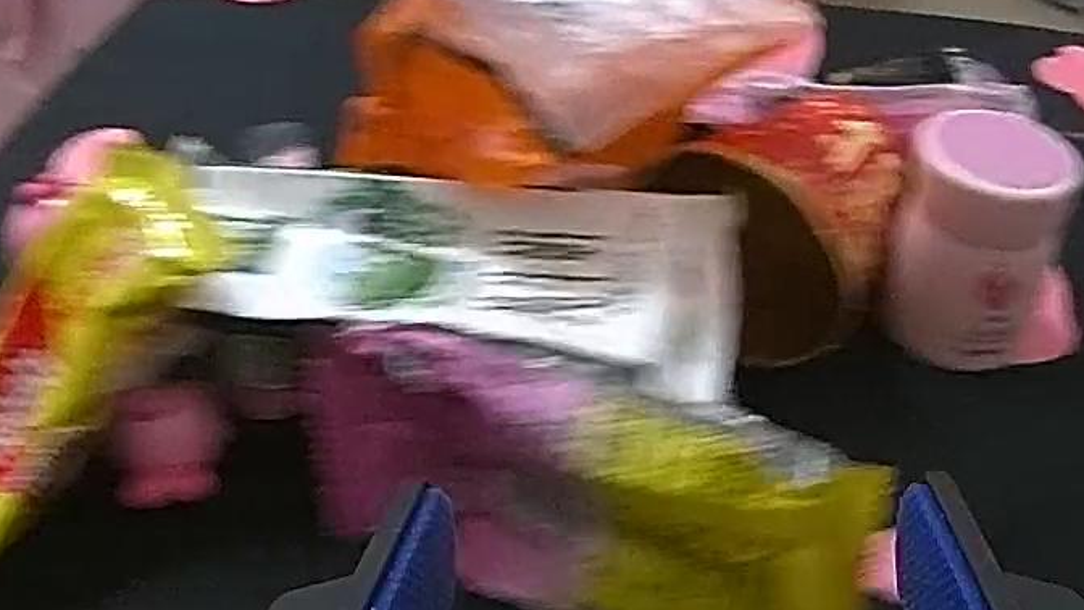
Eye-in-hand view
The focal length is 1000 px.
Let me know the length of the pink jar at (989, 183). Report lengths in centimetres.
approx. 8.1 centimetres
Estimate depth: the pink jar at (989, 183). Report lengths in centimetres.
approx. 27.0 centimetres
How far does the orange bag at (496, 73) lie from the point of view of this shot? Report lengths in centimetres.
approx. 24.3 centimetres
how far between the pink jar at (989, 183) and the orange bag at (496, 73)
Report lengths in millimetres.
approx. 138 millimetres
